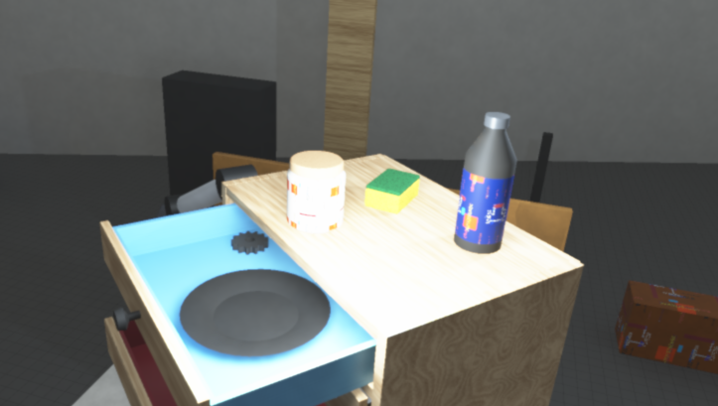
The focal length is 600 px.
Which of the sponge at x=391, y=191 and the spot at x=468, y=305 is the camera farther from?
sponge at x=391, y=191
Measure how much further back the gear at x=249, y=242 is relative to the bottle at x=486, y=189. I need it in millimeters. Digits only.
164
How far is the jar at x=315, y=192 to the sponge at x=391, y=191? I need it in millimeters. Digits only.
141
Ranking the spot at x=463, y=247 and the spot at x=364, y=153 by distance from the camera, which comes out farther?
spot at x=364, y=153
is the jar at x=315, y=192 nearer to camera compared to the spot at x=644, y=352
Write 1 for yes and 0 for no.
1
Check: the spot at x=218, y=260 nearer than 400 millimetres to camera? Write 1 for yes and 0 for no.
0
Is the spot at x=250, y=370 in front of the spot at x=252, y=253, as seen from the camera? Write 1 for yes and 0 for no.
1
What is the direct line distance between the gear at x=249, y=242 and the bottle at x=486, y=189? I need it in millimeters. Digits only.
375
